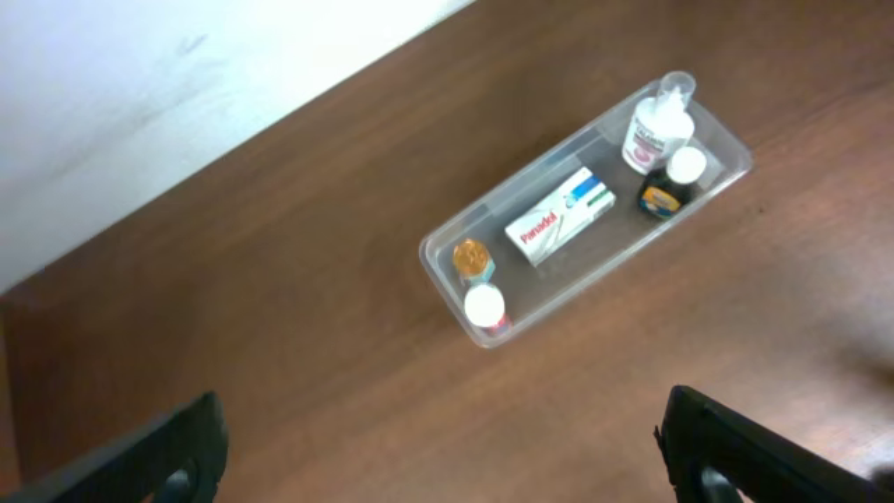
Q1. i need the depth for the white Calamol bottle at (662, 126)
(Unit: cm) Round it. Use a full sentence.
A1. The camera is separated from the white Calamol bottle at (662, 126) by 45cm.

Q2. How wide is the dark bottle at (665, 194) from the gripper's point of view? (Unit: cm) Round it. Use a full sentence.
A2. A gripper closing on the dark bottle at (665, 194) needs an opening of about 5cm.

